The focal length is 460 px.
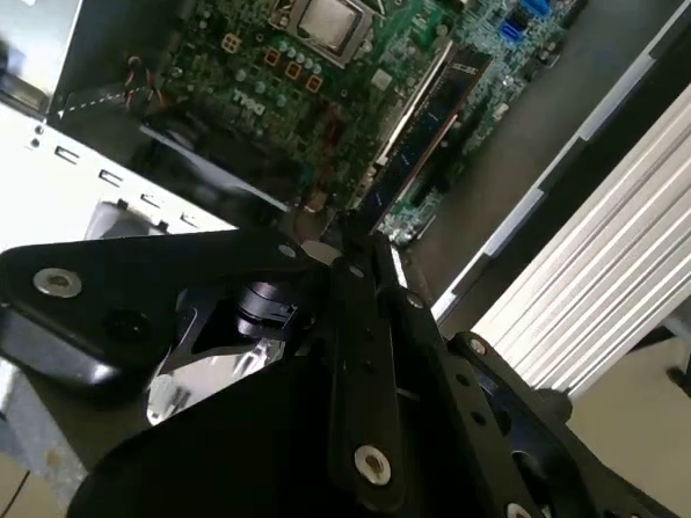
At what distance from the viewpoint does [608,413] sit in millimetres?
1677

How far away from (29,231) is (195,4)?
0.668 feet

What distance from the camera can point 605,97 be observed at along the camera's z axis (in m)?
0.227

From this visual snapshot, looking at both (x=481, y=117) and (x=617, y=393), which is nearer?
(x=481, y=117)

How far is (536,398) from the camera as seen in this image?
0.331 feet

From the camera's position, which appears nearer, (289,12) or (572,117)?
(572,117)

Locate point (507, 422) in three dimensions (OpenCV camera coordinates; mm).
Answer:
(35, 36, 99)

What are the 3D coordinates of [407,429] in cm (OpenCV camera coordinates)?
(1.1, 3.1, 8.2)

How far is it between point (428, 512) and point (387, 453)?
0.011 meters

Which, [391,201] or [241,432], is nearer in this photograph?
[241,432]

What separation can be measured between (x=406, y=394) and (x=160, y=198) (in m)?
0.190

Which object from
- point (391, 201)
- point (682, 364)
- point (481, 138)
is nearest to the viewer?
point (391, 201)

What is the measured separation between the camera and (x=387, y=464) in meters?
0.064

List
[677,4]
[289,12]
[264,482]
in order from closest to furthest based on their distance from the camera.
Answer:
[264,482]
[677,4]
[289,12]

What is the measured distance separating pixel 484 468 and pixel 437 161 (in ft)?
1.132

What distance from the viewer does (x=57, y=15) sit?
0.696 feet

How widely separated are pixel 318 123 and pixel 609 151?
8.66 inches

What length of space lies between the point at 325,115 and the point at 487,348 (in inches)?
11.82

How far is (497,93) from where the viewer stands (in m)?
0.368

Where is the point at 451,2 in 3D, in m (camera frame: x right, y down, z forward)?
(0.077, -0.186, 0.332)

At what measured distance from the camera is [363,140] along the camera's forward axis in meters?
0.384

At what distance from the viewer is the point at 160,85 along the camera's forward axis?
0.361m

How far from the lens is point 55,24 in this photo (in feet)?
0.701
